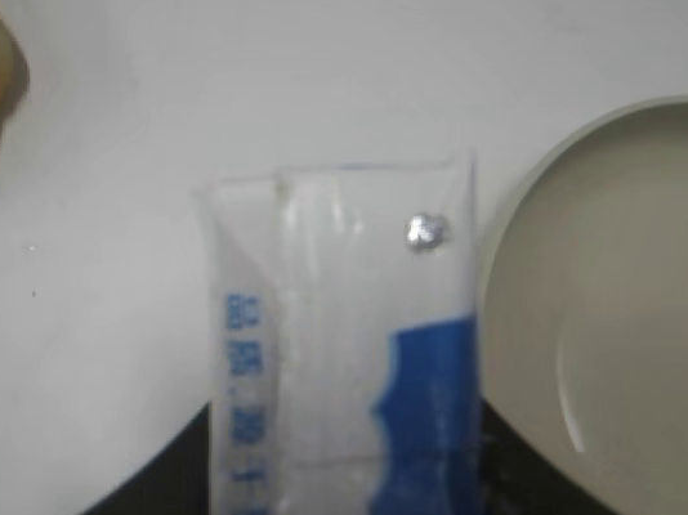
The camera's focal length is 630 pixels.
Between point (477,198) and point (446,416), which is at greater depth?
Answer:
That would be point (477,198).
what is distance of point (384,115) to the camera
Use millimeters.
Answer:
213 millimeters.
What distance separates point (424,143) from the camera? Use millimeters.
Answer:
The depth is 214 millimeters.
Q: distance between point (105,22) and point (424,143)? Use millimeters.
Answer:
It comes to 109 millimeters.
